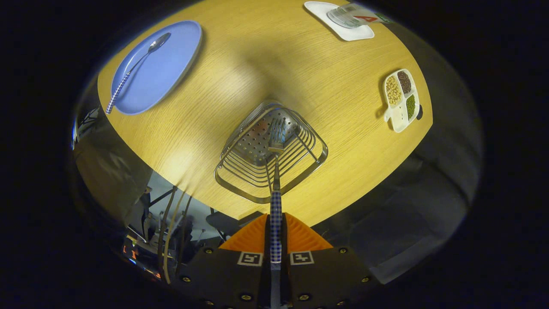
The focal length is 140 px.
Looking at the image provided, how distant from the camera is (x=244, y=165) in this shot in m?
0.240

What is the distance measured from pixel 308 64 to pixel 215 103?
0.499 feet

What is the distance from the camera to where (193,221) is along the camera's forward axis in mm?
1390

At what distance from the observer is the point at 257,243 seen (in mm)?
83

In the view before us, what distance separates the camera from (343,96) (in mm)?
196

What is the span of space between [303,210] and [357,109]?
12.10 inches

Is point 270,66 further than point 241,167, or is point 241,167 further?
point 241,167

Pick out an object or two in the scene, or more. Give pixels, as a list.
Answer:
- wire cutlery holder [269,155]
- blue plate [167,69]
- steel fork [277,171]

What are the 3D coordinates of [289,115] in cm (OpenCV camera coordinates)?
(1.6, -7.5, 19.6)

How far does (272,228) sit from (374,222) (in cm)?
65.9

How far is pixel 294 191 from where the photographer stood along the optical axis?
0.304 m

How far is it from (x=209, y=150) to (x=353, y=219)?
0.700 m

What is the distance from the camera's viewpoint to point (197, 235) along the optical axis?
1587 mm

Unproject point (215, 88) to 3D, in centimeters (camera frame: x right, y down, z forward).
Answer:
(-8.9, -11.7, 16.0)

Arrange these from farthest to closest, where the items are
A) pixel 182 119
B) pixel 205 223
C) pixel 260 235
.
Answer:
1. pixel 205 223
2. pixel 182 119
3. pixel 260 235

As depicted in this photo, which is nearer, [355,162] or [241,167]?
[241,167]

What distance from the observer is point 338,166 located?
0.926 feet

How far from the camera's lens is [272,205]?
13.4 centimetres
